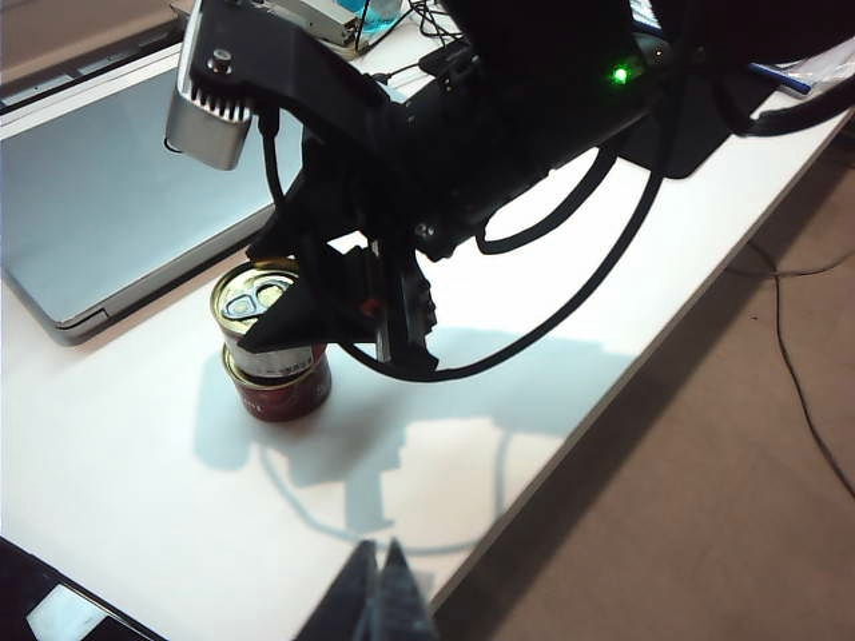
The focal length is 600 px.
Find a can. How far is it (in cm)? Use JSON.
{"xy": [286, 399], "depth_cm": 32.2}
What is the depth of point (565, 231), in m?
0.444
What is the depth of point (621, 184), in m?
0.478
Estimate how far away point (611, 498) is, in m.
1.121
